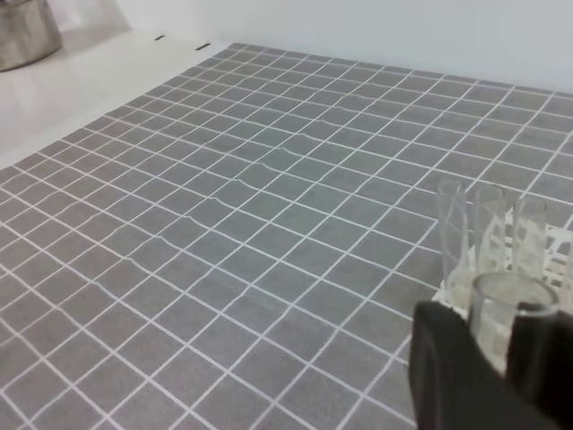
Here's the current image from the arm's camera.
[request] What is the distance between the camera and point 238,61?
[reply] 94.0 centimeters.
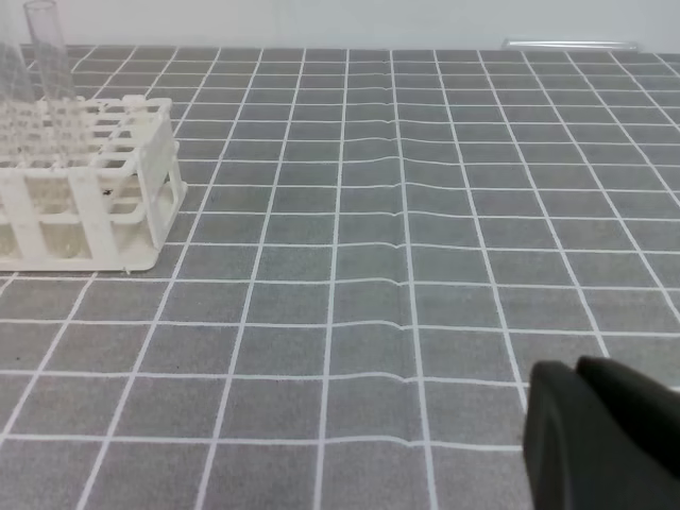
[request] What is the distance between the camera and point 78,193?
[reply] 35.8 centimeters.
